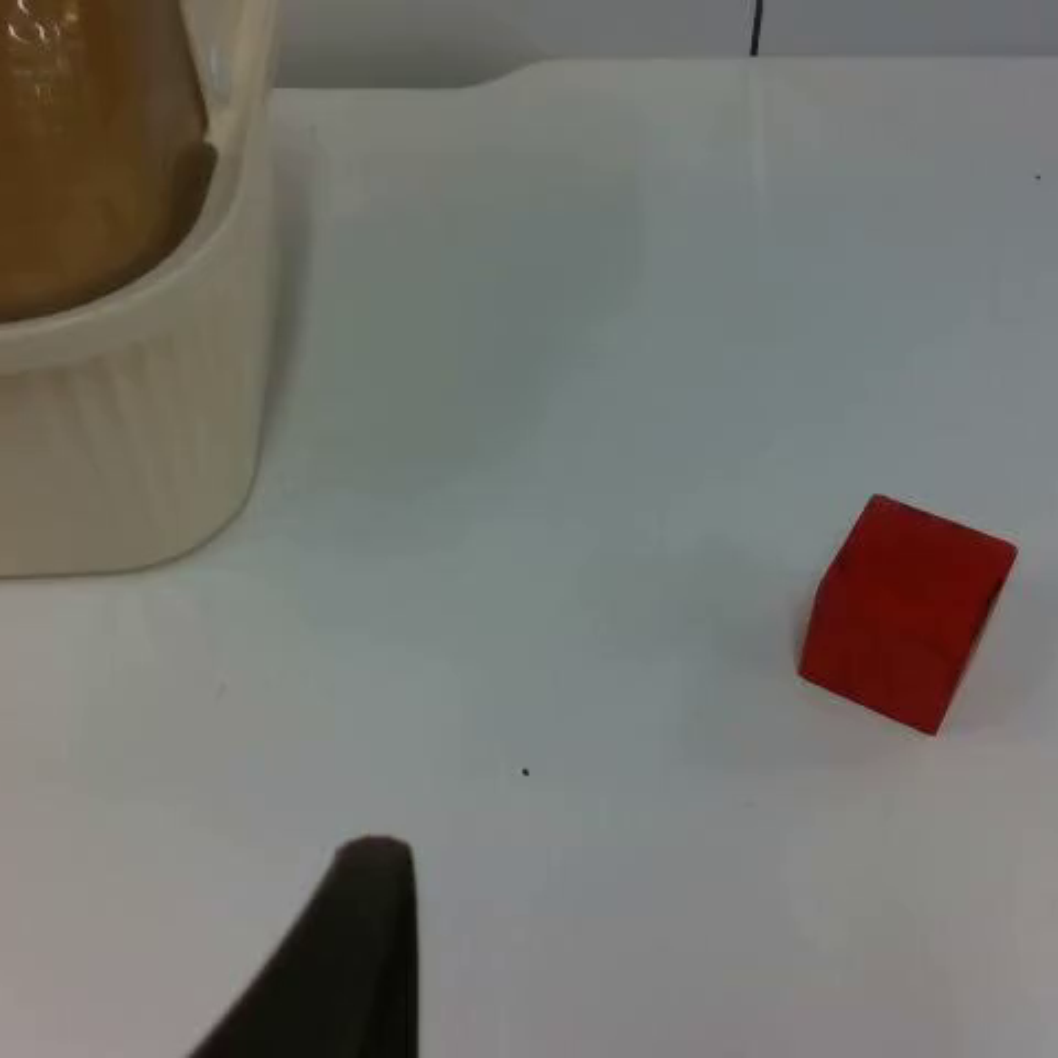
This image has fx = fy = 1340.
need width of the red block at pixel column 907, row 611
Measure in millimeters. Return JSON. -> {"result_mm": 50}
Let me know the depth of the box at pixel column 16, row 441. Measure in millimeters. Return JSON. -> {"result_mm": 439}
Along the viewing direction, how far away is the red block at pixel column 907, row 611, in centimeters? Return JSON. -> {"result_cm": 41.9}
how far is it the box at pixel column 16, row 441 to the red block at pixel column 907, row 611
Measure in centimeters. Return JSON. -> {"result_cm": 28.9}
